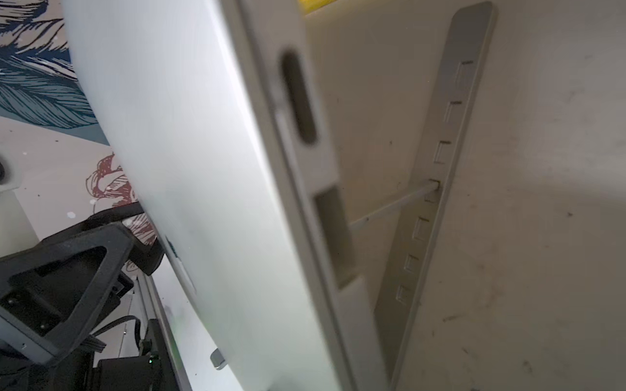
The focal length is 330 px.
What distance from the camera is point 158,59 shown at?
74 mm

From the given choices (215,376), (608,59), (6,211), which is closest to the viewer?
(608,59)

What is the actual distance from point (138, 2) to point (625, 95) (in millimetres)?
133

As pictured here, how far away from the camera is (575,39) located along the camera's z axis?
0.353 ft

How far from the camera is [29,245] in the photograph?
272 mm

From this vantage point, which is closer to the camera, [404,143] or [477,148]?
[477,148]

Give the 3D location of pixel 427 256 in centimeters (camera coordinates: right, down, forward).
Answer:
(5.2, 2.6, 14.0)

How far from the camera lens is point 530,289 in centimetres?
10.2

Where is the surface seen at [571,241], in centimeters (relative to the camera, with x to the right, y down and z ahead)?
(8.6, 1.4, 9.5)

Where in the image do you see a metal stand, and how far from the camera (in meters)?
(447, 161), 0.142 meters

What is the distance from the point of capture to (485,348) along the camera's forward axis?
11.1cm

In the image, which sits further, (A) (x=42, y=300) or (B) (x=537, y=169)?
(A) (x=42, y=300)

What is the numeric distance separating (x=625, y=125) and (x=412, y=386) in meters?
0.123

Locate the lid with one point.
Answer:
(184, 136)

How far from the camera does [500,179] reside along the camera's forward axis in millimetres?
120

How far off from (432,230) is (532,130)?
55 millimetres

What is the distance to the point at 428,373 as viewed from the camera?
12.9 cm

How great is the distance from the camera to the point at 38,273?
0.757 feet

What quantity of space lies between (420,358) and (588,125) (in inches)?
4.21
